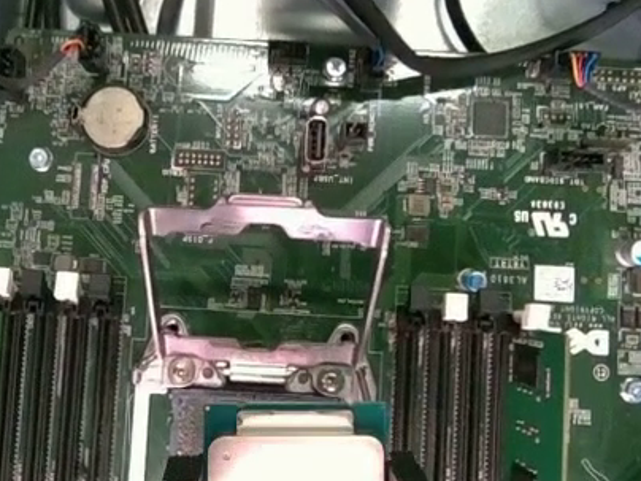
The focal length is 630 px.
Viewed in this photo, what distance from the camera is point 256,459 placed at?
0.488 ft

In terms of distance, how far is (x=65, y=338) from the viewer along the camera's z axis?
0.627ft

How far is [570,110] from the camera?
0.706ft

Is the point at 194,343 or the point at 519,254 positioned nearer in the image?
the point at 194,343

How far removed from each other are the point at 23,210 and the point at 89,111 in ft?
0.13

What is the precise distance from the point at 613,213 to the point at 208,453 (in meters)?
0.15

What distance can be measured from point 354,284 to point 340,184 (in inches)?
1.28

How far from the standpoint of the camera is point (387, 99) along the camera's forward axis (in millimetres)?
210

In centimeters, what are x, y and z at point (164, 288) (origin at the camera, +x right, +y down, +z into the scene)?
(-5.0, 1.5, 19.9)

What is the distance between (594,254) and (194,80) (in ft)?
0.47

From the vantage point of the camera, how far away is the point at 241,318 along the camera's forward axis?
0.20m

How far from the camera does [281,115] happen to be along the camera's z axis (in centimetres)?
20.6

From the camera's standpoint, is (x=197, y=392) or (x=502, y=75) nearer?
(x=197, y=392)

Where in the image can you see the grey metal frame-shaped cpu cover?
[270,215]

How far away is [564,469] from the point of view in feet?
0.57

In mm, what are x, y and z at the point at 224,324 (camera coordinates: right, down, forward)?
(-31, 27, 200)

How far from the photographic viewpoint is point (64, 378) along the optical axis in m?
0.19
